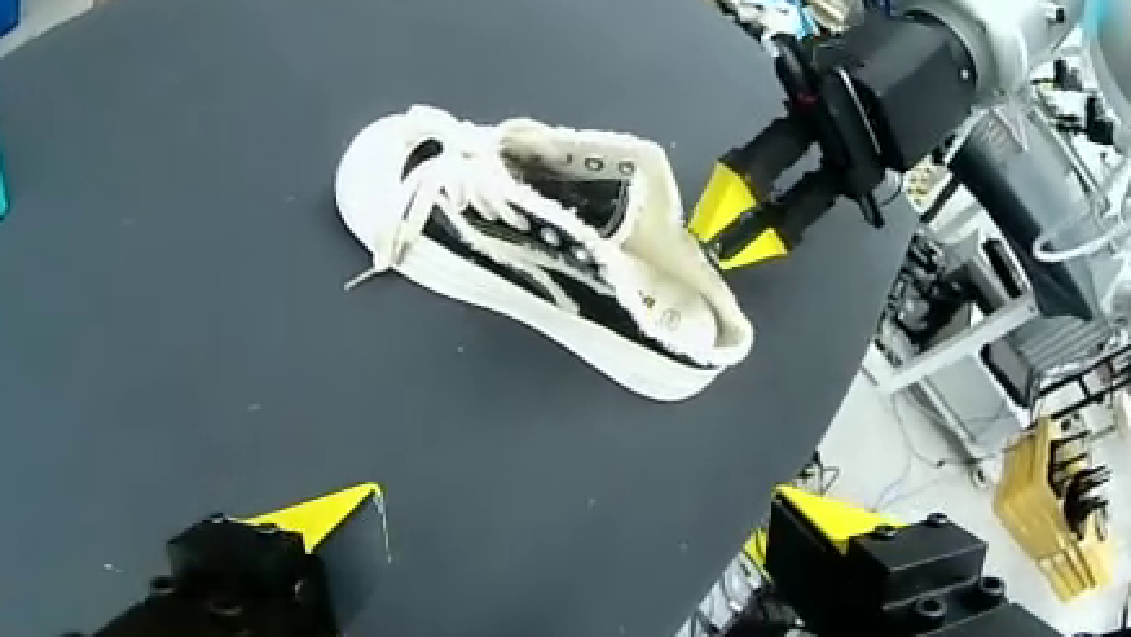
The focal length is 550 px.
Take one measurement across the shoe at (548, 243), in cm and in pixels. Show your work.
Actual size ≈ 11.6 cm
Opposite edges: (520, 321), (591, 129)
Apparent size = √((591 − 520)² + (321 − 129)²) = 205 px
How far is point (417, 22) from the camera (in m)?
0.423
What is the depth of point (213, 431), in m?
0.223
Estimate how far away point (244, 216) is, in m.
0.281
